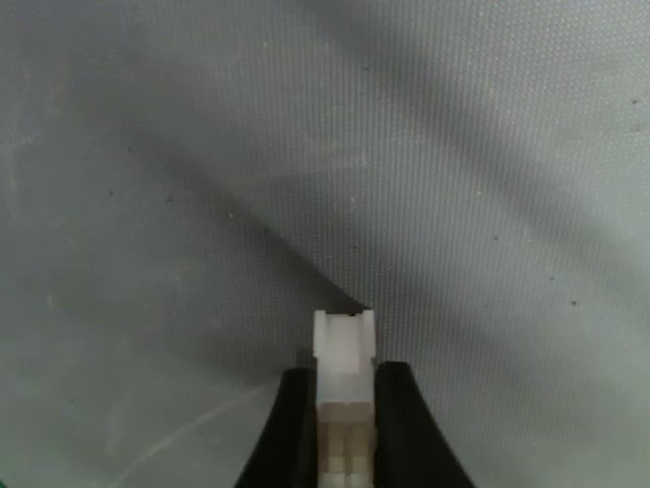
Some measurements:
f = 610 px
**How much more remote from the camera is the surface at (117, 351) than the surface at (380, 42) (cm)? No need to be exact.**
About 4 centimeters.

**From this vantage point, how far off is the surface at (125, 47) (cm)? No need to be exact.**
Roughly 10 centimeters from the viewpoint.

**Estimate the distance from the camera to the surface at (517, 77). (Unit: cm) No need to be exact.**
It's about 10 centimeters away.

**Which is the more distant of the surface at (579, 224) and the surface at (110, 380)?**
The surface at (110, 380) is the more distant one.

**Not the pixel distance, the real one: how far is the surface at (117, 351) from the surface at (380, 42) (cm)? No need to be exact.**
My estimate is 9 centimeters.

